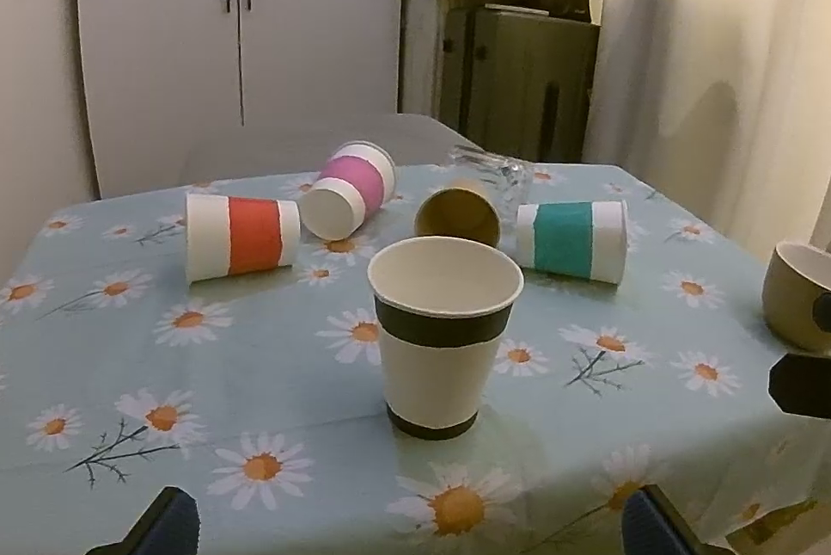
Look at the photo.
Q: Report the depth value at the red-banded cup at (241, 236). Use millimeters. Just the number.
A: 381
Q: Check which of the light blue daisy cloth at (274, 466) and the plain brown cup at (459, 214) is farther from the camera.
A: plain brown cup
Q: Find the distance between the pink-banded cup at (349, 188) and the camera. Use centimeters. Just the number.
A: 44.7
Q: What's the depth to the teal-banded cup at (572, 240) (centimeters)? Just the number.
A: 40.2
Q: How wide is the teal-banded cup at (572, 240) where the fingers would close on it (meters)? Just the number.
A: 0.063
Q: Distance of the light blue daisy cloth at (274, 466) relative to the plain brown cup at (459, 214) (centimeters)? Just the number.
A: 26.0
